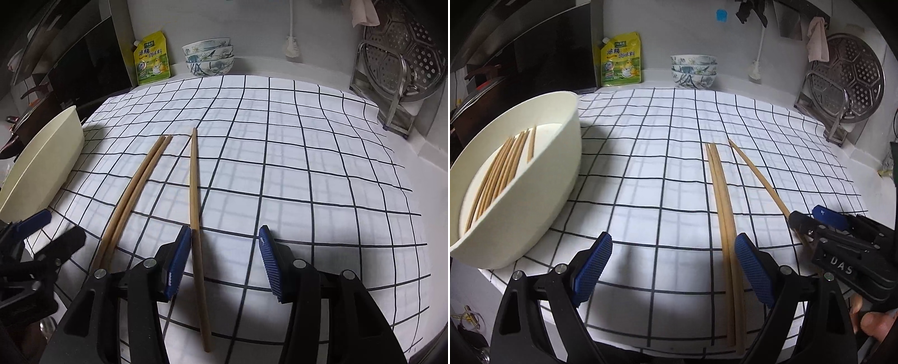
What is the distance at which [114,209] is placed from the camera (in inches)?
6.05

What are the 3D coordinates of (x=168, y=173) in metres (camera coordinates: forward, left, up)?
(0.175, 0.060, 0.019)

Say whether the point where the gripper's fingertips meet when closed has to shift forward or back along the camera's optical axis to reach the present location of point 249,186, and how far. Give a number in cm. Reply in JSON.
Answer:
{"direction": "forward", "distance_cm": 2.6}

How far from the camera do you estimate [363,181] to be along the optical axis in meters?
0.144

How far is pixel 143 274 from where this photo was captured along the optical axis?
6.6cm

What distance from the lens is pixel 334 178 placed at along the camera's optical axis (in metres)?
0.151

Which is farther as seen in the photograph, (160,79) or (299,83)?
(160,79)

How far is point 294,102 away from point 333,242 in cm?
24.0

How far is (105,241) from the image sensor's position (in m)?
0.128

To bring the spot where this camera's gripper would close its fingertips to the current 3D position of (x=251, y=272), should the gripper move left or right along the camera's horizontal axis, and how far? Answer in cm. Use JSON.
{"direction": "right", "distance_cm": 1.8}

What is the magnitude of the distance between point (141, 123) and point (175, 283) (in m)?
0.266

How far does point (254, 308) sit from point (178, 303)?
5.2cm

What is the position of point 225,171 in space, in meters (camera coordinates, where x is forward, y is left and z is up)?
(0.168, 0.000, 0.019)

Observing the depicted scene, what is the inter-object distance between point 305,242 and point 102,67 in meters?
0.704

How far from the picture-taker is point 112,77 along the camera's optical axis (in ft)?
1.282

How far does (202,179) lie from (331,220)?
12.4 centimetres

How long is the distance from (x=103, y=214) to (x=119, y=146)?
120mm

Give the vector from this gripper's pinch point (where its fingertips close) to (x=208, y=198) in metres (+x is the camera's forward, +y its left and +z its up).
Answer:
(0.023, 0.016, 0.031)

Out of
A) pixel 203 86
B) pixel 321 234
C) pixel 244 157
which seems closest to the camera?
pixel 321 234

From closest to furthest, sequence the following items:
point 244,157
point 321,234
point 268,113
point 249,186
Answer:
point 321,234 < point 249,186 < point 244,157 < point 268,113

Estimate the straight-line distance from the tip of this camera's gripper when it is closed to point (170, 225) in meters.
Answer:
0.049

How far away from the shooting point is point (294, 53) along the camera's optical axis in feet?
1.017

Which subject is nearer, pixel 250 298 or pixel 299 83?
pixel 250 298

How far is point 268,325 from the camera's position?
0.086 meters

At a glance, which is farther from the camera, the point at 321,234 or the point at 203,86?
the point at 203,86

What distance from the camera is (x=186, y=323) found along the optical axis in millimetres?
91

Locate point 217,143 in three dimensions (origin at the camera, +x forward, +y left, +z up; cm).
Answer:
(19.6, 0.8, 5.6)
